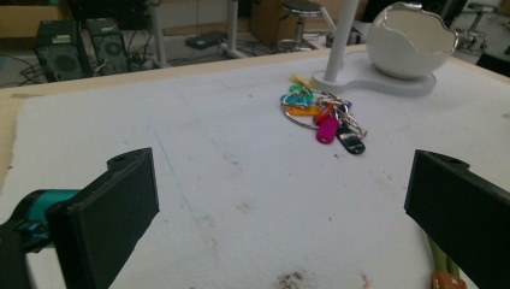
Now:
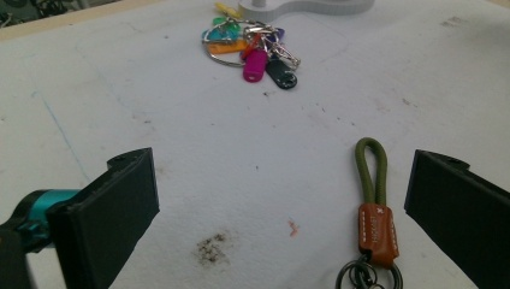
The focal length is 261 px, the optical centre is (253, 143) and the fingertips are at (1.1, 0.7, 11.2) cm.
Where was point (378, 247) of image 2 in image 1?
out of view
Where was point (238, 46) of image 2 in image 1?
[312, 111]
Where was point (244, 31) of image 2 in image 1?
[318, 100]
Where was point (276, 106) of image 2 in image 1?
[346, 168]
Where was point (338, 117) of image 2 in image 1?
[404, 186]
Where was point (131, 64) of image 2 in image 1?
[223, 114]
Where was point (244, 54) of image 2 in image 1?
[318, 119]
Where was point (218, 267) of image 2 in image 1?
out of view
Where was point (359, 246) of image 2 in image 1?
out of view
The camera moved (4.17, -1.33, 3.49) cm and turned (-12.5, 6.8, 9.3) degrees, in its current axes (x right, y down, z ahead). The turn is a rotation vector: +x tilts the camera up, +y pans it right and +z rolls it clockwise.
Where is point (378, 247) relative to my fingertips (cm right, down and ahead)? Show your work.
Same point in image 1: out of view, so can't triangulate
Depth by eye ≈ 15.6 cm
Right of the camera = (x - centre x) * depth / focal length = (378 - 253) * 15.6 / 261 = 7.5 cm
Down from the camera = (y - centre y) * depth / focal length = (247 - 143) * 15.6 / 261 = 6.2 cm
Offset = (right, down, depth) - fingertips = (7.5, 6.2, 15.6) - (1.1, 0.7, 11.2) = (6.4, 5.5, 4.4) cm
Between the fingers? no
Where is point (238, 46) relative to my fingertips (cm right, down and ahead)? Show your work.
Same point in image 1: (312, 111)
Lens distortion: small
Without the rotation = (312, 111) rotated by (12.5, -6.8, -9.3) degrees = (272, 45)
Parallax in x = 272 - 238 = 34 px
Pixels from centre = 272 - 253 = 19 px
Depth = (focal length * move right - pixels from centre * move ahead) / parallax = (261 * 4.17 - 19 * 3.49) / 34 = (1088.37 - 66.31) / 34 = 1022.06 / 34 = 30.1 cm
Right of the camera = (x - centre x) * depth / focal length = (238 - 253) * 30.1 / 261 = -1.7 cm
Down from the camera = (y - centre y) * depth / focal length = (46 - 143) * 30.1 / 261 = -11.2 cm
Offset = (right, down, depth) - fingertips = (-1.7, -11.2, 30.1) - (1.1, 0.7, 11.2) = (-2.8, -11.9, 18.9) cm
Between the fingers? no
